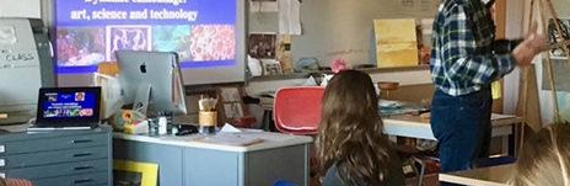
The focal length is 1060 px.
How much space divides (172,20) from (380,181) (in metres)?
3.52

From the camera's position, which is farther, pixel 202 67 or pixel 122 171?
pixel 202 67

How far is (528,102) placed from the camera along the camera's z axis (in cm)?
913

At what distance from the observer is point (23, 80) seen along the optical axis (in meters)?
5.48

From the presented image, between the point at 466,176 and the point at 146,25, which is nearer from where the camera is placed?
the point at 466,176

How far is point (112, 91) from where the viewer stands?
5977mm

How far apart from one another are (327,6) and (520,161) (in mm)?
5612

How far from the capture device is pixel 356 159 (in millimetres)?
3323

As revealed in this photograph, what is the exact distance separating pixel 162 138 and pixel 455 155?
5.17ft

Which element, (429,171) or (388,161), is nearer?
(388,161)

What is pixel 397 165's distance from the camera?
345 cm

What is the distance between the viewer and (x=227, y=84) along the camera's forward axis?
22.8 ft

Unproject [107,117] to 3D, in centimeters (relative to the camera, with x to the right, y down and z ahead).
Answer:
(-99, 14, 587)

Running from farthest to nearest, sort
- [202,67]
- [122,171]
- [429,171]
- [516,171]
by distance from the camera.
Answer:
[429,171] > [202,67] > [122,171] > [516,171]

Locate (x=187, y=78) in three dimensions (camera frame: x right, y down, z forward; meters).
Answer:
(-0.62, -0.09, 6.69)

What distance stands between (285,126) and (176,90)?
1.05m

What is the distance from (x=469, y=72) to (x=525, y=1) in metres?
4.48

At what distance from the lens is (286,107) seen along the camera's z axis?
664 cm

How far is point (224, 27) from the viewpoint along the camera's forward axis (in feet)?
22.7

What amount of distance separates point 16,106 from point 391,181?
107 inches

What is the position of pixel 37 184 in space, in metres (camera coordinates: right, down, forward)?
(-1.25, 0.46, 5.34)

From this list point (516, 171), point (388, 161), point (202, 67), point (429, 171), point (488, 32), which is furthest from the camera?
point (429, 171)

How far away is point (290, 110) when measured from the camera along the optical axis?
6.65m
